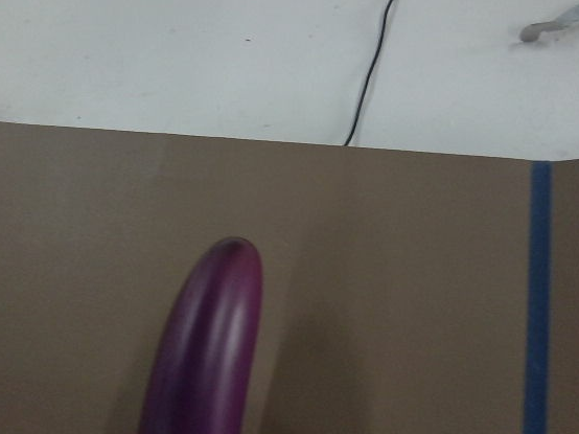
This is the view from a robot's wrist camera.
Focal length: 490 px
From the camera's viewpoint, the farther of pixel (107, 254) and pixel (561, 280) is pixel (107, 254).
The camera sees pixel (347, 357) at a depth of 25 centimetres.
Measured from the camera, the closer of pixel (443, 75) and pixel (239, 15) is pixel (443, 75).
